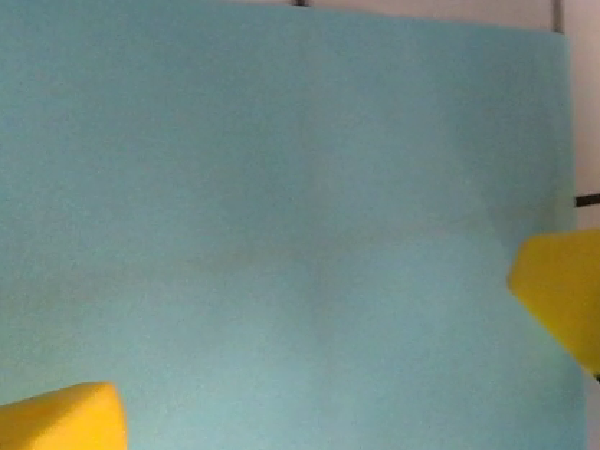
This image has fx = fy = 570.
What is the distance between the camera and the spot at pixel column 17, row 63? Roughly 0.099 metres.
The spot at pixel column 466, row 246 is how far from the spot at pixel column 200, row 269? Roughly 0.080 metres.
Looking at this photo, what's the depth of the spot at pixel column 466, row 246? Roughly 0.160 metres.
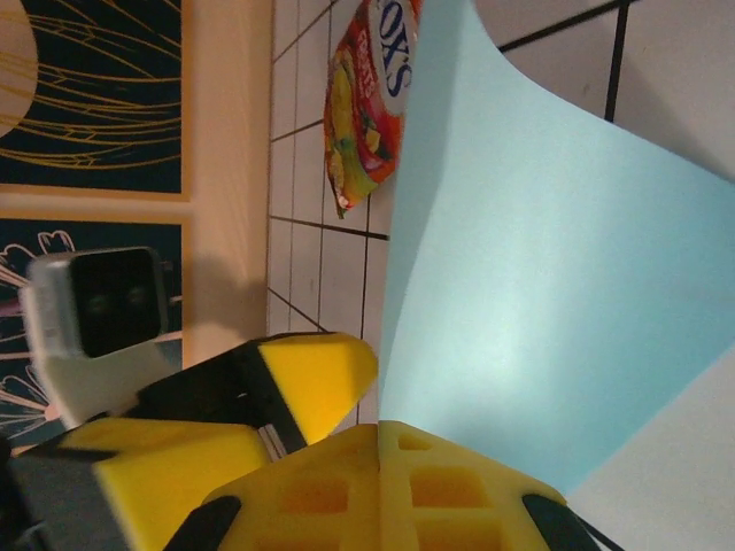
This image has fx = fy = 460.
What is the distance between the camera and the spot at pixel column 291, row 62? Roughly 0.520 metres.
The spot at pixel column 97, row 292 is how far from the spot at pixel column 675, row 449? Roughly 0.218 metres.
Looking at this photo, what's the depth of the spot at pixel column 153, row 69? Roughly 0.595 metres.
